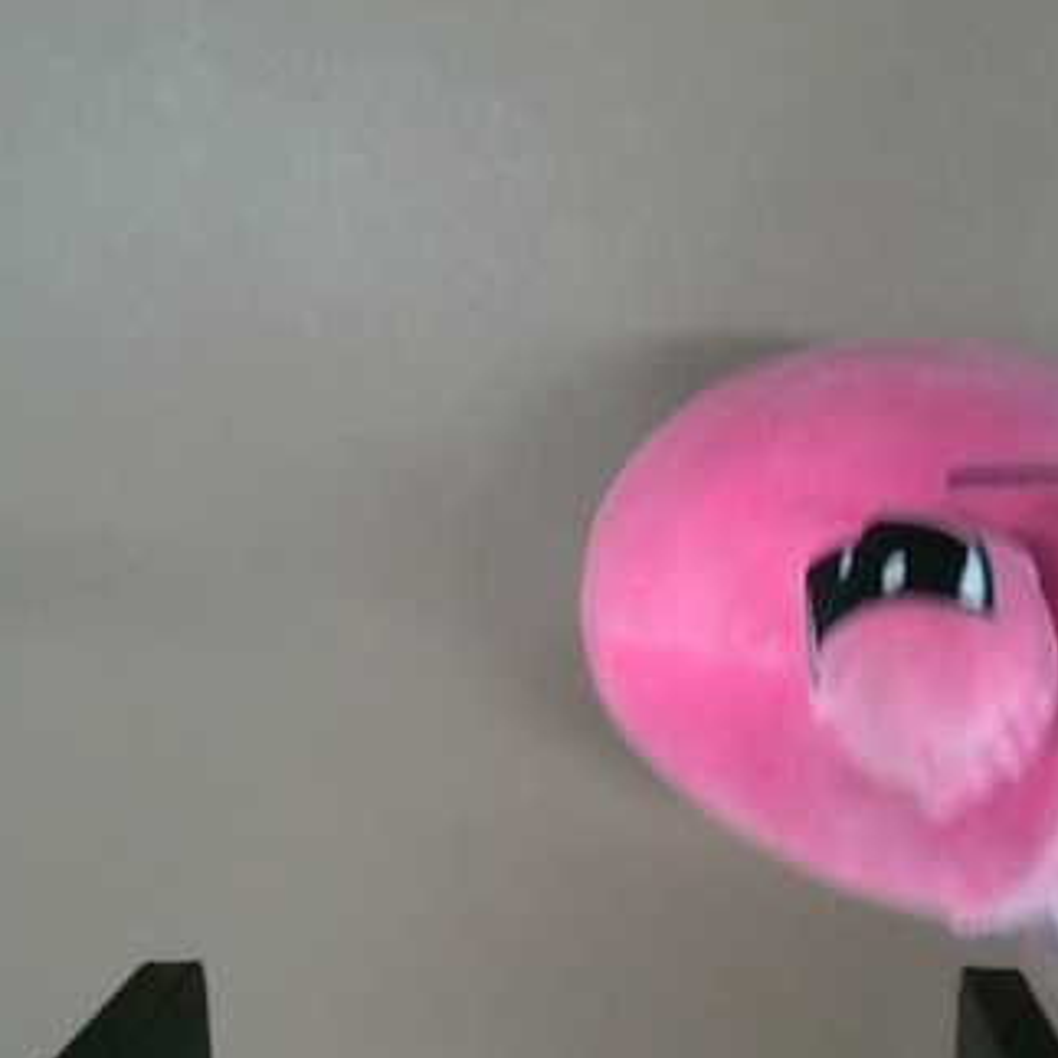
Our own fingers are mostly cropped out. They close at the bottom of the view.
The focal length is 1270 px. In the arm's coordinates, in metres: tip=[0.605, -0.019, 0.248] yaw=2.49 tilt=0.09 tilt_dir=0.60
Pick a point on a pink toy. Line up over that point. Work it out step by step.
Pink toy: pixel (948, 614)
Going straight down, the gripper lands at: (637, 705)
Error right in the picture ≈ 0.064 m
Error up in the picture ≈ 0.036 m
Picture right, in the arm's axes = (cos(yaw), sin(yaw)) = (cos(2.49), sin(2.49)) = (-0.795, 0.606)
Picture up, in the arm's axes = (-sin(yaw), cos(yaw)) = (-0.606, -0.795)
Move = error right × picture right + error up × picture up = 0.064 × (-0.795, 0.606) + 0.036 × (-0.606, -0.795) = (-0.073, 0.010) m
Goal = tip + move = (0.605, -0.019) + (-0.073, 0.010) = (0.532, -0.009) m
Distance to move = √((-0.073)² + 0.010²) = 0.074 m
Already lined up (within 0.02 m)? 0.074 ≥ 0.02, so no
